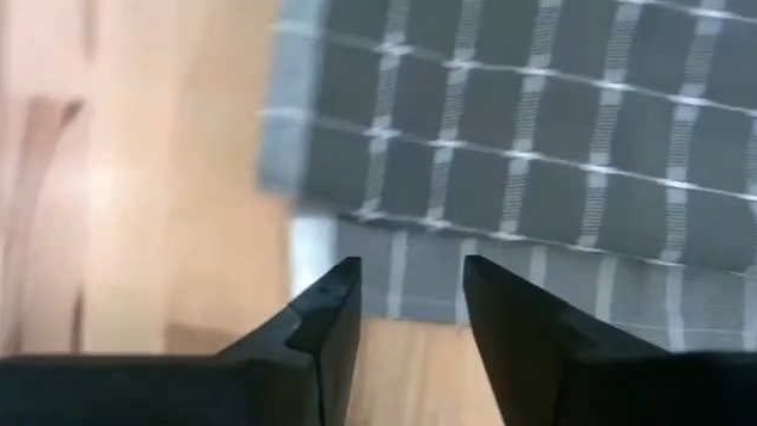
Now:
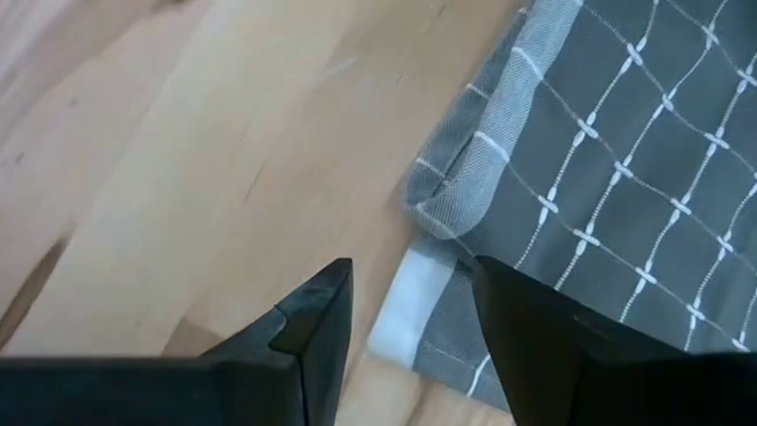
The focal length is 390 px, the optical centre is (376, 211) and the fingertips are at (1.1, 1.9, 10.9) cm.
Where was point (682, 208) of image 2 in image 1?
[541, 72]
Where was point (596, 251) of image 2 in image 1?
[462, 152]
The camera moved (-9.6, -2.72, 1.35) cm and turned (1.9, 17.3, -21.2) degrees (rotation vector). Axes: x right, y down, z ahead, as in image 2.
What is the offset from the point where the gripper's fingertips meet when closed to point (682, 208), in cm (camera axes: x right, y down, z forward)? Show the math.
Match in image 1: (541, 72)
Lens distortion: small
Without the rotation = (541, 72) rotated by (-1.9, -17.3, 21.2) degrees = (448, 140)
Parallax in x = 448 - 682 = -234 px
Pixels from centre = 448 - 376 = 72 px
Depth = (focal length * move right - pixels from centre * move ahead) / parallax = (390 * (-9.6) - 72 * 1.35) / (-234) = (-3744 - 97.2) / (-234) = -3841.2 / (-234) = 16.4 cm
Right of the camera: about 13.1 cm
Down from the camera: about -0.1 cm
From the fingertips = (right, down, depth) - fingertips = (13.1, -0.1, 16.4) - (1.1, 1.9, 10.9) = (12.0, -2.0, 5.5) cm
Is that point where the fingertips would close? no
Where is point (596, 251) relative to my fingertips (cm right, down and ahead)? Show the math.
Match in image 1: (462, 152)
Lens distortion: small
Without the rotation = (462, 152) rotated by (-1.9, -17.3, 21.2) degrees = (358, 179)
Parallax in x = 358 - 596 = -238 px
Pixels from centre = 358 - 376 = -18 px
Depth = (focal length * move right - pixels from centre * move ahead) / parallax = (390 * (-9.6) - (-18) * 1.35) / (-238) = (-3744 - (-24.3)) / (-238) = -3719.7 / (-238) = 15.6 cm
Right of the camera = (x - centre x) * depth / focal length = (596 - 376) * 15.6 / 390 = 8.8 cm
Down from the camera = (y - centre y) * depth / focal length = (251 - 211) * 15.6 / 390 = 1.6 cm
From the fingertips = (right, down, depth) - fingertips = (8.8, 1.6, 15.6) - (1.1, 1.9, 10.9) = (7.7, -0.3, 4.7) cm
Is that point where the fingertips would close? no
